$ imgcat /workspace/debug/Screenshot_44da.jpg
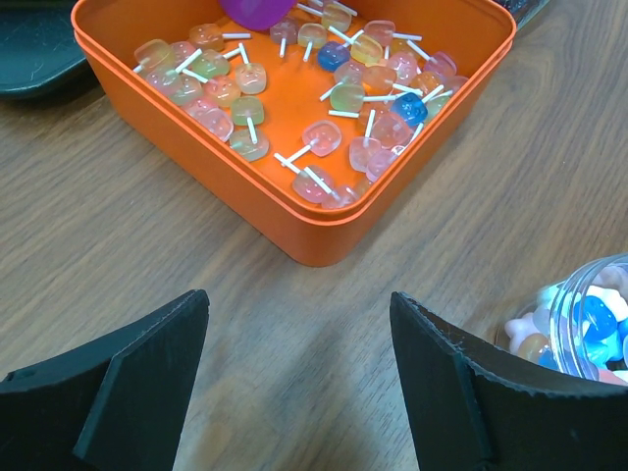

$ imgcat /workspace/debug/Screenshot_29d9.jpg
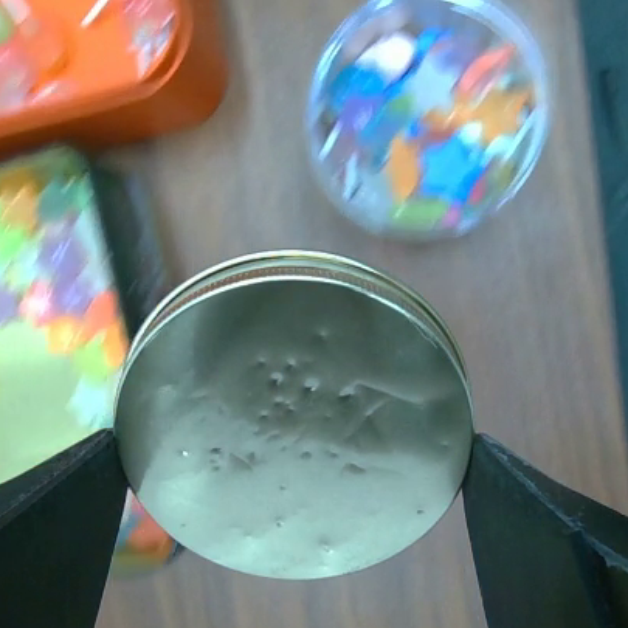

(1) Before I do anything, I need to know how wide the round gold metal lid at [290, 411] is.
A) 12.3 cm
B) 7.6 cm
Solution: B
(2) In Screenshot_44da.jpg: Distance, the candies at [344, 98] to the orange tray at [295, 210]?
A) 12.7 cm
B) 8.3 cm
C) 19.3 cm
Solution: A
